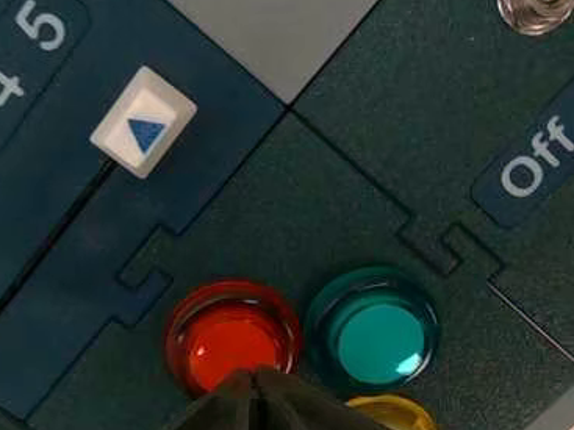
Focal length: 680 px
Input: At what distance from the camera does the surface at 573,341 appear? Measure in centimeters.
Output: Approx. 17.1 centimeters
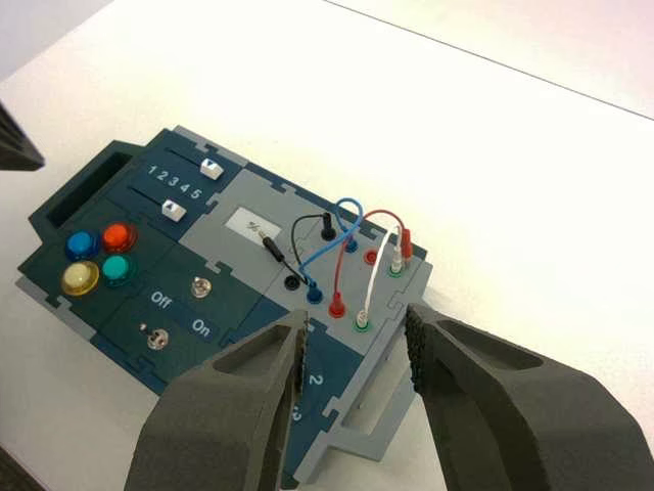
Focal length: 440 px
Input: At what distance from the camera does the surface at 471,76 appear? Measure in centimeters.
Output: Approx. 57.9 centimeters
